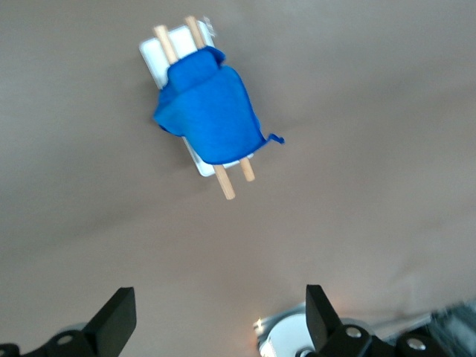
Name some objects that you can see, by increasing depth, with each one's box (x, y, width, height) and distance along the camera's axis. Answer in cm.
- wooden stick: [154, 25, 24, 40], 32.2 cm
- wooden stick: [184, 16, 21, 33], 34.8 cm
- blue cloth: [154, 47, 130, 117], 35.6 cm
- wooden stick: [213, 165, 23, 35], 41.8 cm
- wooden stick: [239, 158, 16, 24], 44.1 cm
- white plastic tray: [139, 22, 100, 155], 44.2 cm

